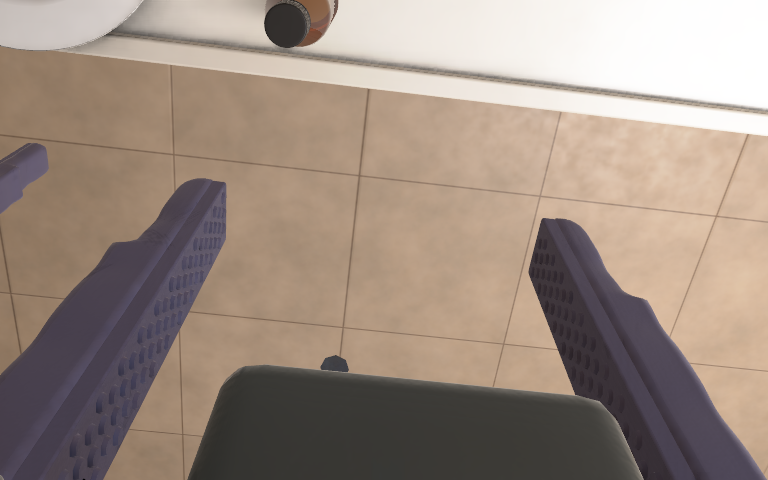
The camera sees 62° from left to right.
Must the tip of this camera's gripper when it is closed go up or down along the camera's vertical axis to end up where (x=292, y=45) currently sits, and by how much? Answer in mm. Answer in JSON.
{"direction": "up", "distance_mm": 123}

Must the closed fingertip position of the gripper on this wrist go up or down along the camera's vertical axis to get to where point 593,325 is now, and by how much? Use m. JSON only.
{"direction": "down", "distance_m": 0.020}

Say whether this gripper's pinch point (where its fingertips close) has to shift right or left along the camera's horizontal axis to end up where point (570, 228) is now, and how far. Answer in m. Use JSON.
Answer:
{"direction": "right", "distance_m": 0.047}

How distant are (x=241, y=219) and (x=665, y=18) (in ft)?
4.081

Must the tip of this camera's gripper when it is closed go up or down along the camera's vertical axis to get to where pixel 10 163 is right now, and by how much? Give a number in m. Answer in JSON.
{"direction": "up", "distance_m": 0.038}

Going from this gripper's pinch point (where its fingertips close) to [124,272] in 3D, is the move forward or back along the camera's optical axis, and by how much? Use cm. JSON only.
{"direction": "back", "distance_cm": 5.1}

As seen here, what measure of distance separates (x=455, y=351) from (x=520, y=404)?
70.41 inches

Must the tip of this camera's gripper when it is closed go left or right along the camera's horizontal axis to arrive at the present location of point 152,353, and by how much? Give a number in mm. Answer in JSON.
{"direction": "left", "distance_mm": 40}

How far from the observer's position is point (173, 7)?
0.541 metres

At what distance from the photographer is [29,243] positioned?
1660 mm

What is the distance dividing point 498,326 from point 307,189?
0.645 meters

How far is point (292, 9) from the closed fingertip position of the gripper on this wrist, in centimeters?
28.3

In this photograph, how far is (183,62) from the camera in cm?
55.1

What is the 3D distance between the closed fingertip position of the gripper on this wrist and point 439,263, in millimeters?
1515

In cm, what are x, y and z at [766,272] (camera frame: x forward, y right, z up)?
(167.8, 100.1, -8.5)

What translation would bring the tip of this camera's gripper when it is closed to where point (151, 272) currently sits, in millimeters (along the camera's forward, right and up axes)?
(-48, -43, -9)

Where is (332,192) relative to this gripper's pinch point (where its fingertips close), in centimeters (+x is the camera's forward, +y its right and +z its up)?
(141.9, -12.7, 11.4)

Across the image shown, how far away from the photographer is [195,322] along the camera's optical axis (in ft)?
5.793

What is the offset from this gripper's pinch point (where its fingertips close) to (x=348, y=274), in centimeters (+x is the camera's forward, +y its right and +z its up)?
(152.4, -9.3, -9.4)

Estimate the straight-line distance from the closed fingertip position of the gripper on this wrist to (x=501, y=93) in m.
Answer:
0.424
